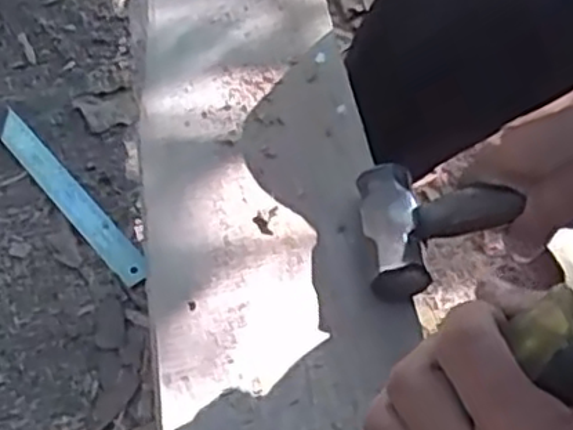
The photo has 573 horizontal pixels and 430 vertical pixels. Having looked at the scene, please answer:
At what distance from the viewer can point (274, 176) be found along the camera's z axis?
0.591m

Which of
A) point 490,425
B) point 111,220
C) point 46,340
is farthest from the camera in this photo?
point 111,220

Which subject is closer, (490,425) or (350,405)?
(490,425)

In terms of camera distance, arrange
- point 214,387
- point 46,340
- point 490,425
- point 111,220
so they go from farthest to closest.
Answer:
point 111,220
point 46,340
point 214,387
point 490,425

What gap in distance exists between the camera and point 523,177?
0.492 meters

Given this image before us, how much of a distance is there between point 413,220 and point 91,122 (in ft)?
1.882

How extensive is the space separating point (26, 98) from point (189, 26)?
1.288ft

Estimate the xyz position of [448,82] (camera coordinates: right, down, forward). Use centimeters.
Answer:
(13.5, -11.2, 69.7)

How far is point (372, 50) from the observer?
0.727 m

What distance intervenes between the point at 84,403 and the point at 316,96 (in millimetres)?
378

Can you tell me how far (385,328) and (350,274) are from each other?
1.75 inches

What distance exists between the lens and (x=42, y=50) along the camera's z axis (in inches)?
41.31

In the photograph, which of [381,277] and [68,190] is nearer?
[381,277]

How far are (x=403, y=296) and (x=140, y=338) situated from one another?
0.372m

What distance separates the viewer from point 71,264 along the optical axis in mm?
855

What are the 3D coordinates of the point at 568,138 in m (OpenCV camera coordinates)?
(0.159, -0.043, 0.474)

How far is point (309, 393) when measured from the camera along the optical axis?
496 millimetres

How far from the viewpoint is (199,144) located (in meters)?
0.600

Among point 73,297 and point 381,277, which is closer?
point 381,277

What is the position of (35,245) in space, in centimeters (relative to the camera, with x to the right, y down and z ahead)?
(-27.3, 3.3, 86.3)

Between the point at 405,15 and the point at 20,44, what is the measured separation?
57.1 cm

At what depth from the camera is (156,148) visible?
587mm

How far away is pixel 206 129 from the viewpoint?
610 millimetres
